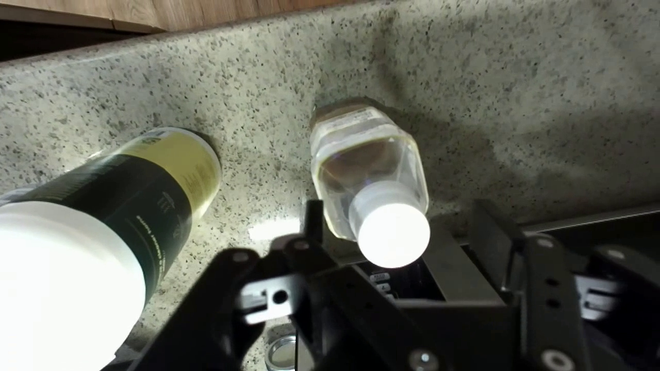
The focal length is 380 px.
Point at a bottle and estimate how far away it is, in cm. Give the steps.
Position in the image: (367, 171)
Opposite edges: (319, 197), (422, 172)
Size in the image = √((422 - 319)² + (197 - 172)²) = 106 px
Actual size ≈ 5.7 cm
Distance = focal length × actual size / size in the image = 380 × 5.7 / 106 = 20.4 cm
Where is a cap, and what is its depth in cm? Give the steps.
Position in the image: (388, 220)
Opposite edges: (373, 183), (405, 264)
Size in the image = √((405 - 373)² + (264 - 183)²) = 87 px
Actual size ≈ 3.9 cm
Distance = focal length × actual size / size in the image = 380 × 3.9 / 87 = 17.0 cm
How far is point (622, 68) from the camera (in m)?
0.358
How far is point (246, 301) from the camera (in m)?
0.110
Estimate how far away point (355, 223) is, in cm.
17.0
